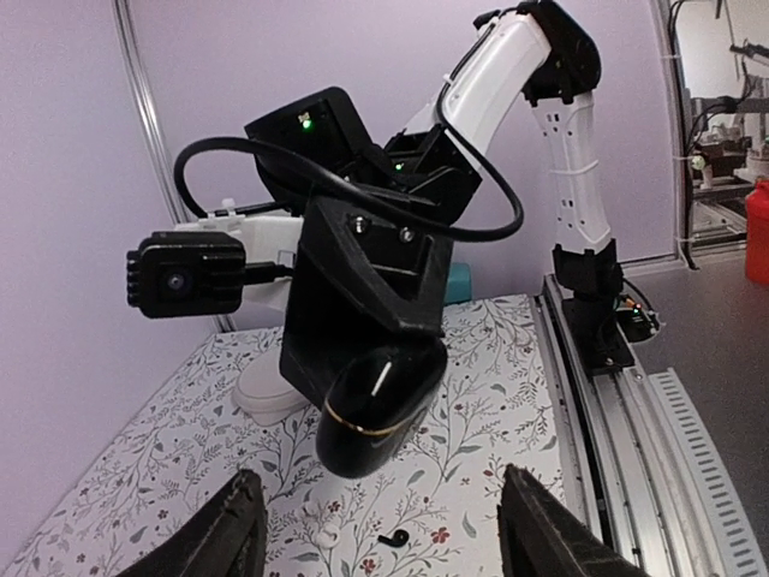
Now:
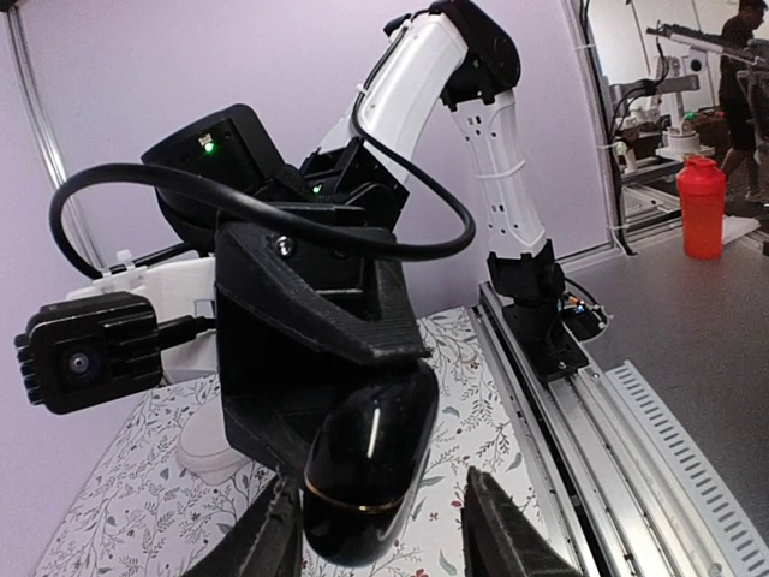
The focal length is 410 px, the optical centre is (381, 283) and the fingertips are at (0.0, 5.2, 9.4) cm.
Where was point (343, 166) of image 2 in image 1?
[424, 149]
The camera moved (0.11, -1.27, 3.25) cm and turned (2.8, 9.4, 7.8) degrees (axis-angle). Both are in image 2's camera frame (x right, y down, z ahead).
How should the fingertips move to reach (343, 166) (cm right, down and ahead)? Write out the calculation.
In image 1: (424, 149)
Lens distortion: small
Without the rotation = (424, 149) rotated by (-2.8, -9.4, -7.8) degrees = (340, 171)
Shift in y = 171 − 166 = 5 px, too small to triangulate
Estimated depth ≈ 26.2 cm
Right of the camera ≈ -2.5 cm
Down from the camera ≈ -7.7 cm
From the fingertips = (right, down, depth) − fingertips = (-2.5, -7.7, 26.2) − (0.0, 5.2, 9.4) = (-2.5, -12.9, 16.8) cm
Is that point where the fingertips would close? no
